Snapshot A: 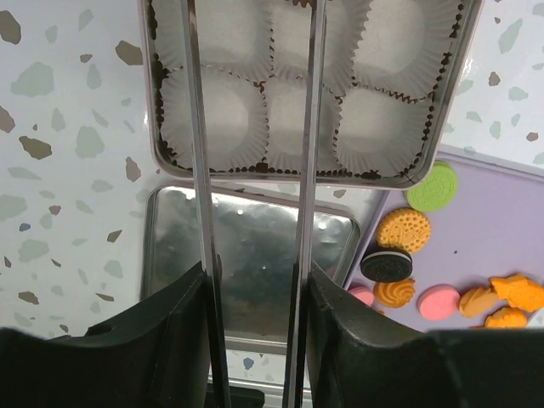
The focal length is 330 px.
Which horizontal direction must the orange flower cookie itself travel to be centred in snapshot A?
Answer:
Left
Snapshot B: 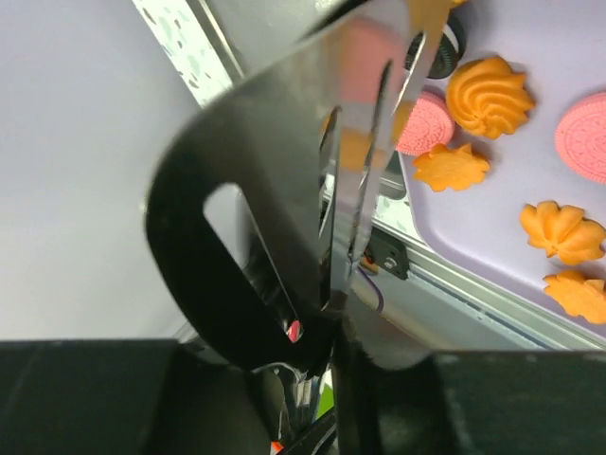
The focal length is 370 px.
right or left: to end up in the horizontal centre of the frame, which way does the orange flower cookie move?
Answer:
Left
